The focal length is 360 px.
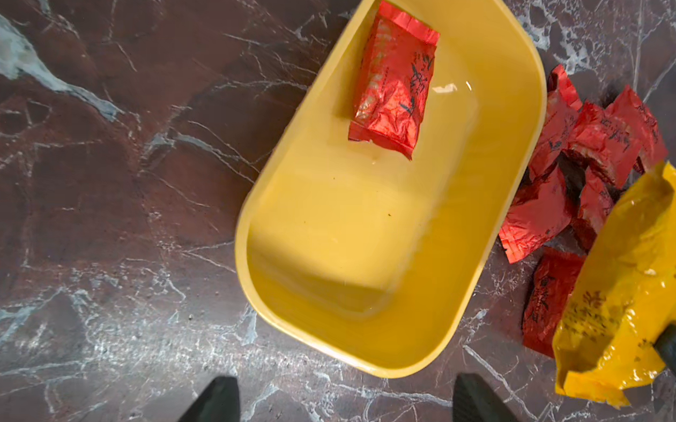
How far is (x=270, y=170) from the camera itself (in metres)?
0.185

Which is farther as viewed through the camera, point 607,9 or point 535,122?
point 607,9

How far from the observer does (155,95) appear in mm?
216

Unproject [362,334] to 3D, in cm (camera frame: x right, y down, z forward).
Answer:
(1.8, 8.0, 26.0)

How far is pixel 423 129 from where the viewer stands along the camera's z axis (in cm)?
29.7

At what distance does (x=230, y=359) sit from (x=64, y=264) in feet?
0.373

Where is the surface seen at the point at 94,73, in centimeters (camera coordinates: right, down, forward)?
(-13.8, -7.4, 20.2)

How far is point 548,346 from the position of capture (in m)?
0.355

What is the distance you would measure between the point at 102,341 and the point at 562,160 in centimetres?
43.6

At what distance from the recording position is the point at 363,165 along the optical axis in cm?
27.6

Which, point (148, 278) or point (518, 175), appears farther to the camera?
point (518, 175)

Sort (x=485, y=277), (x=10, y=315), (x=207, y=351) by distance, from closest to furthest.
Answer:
1. (x=10, y=315)
2. (x=207, y=351)
3. (x=485, y=277)

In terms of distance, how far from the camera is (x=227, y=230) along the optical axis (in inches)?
9.54

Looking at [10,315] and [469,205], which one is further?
[469,205]

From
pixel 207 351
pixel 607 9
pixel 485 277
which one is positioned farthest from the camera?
pixel 607 9

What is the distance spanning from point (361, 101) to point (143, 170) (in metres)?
0.143

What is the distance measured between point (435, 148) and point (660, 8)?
16.06 inches

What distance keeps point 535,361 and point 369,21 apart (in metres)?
0.364

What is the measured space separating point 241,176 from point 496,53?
0.213m

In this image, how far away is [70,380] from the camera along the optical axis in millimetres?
215

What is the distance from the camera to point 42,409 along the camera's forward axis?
211mm

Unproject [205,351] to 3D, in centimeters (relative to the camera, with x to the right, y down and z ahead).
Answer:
(-8.7, 8.6, 24.5)

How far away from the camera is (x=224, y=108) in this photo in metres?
0.234
